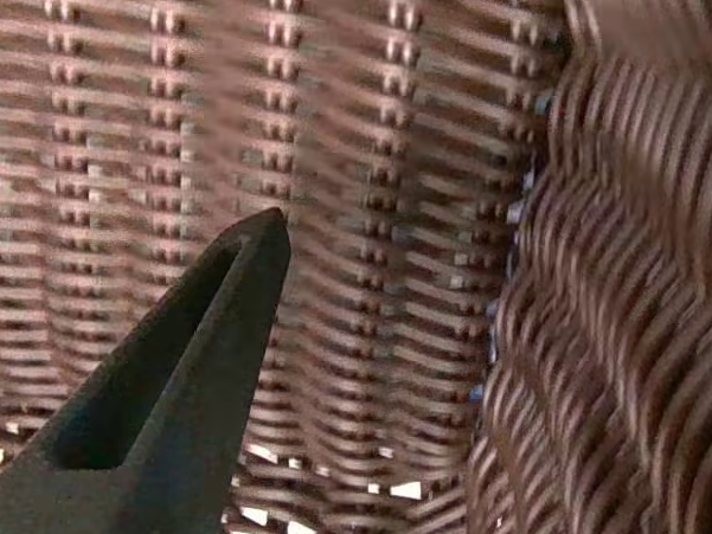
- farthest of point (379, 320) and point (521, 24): Point (379, 320).
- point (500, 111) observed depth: 16.3 cm.
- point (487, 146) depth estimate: 16.7 cm.
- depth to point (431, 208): 17.5 cm.
